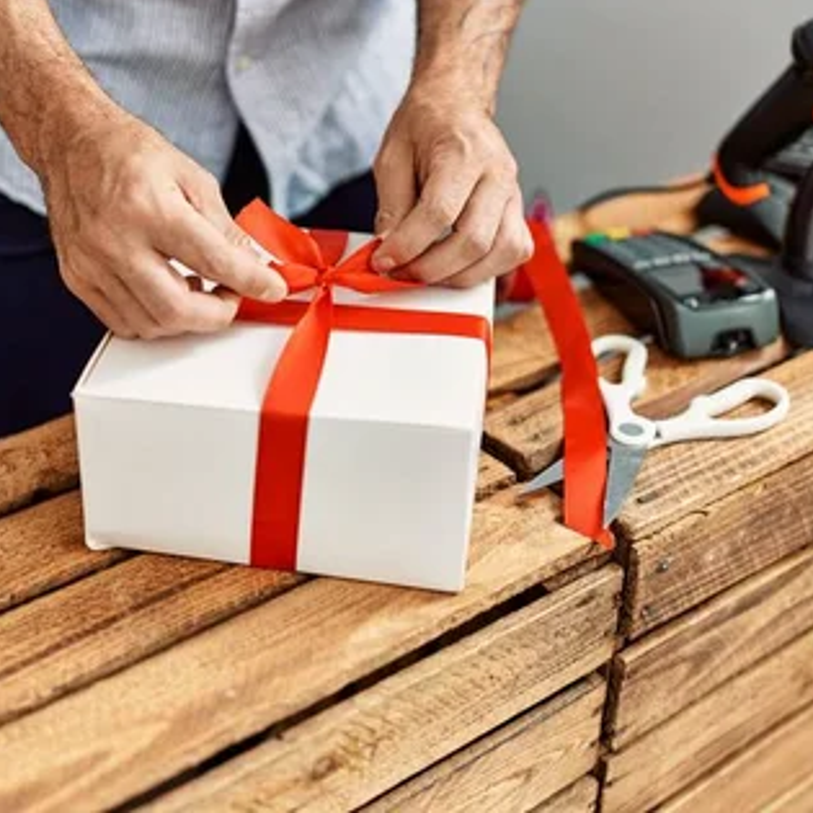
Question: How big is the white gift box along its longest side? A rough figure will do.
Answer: 7 inches.

